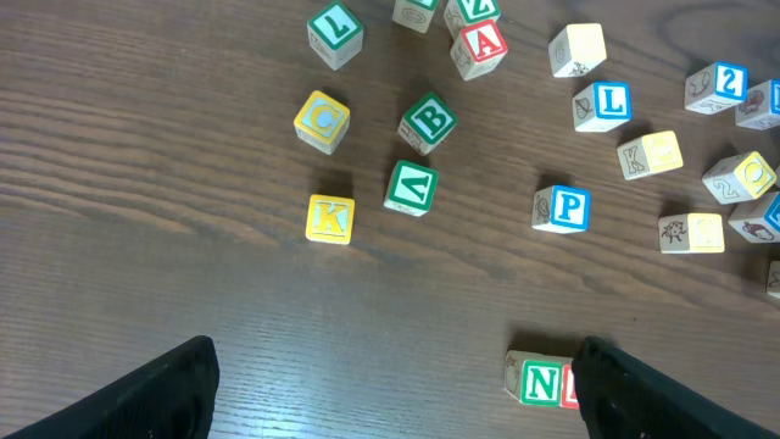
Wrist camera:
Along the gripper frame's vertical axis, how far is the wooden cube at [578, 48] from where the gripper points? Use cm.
The up/down move of the end effector in its own frame that lines it up with the wooden cube at [578, 48] is 5.8 centimetres up.
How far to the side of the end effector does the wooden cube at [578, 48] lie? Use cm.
Roughly 14.5 centimetres to the right.
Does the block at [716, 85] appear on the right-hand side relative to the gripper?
Yes.
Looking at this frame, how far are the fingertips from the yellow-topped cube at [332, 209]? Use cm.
The yellow-topped cube at [332, 209] is 18.2 centimetres away.
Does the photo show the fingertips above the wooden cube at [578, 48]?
No.
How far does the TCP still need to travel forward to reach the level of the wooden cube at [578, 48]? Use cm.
About 26.4 centimetres along the axis.
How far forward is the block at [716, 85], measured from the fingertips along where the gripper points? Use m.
0.266 metres.
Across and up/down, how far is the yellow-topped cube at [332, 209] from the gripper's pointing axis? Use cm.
Move the gripper 4.1 centimetres to the left and 3.9 centimetres down.
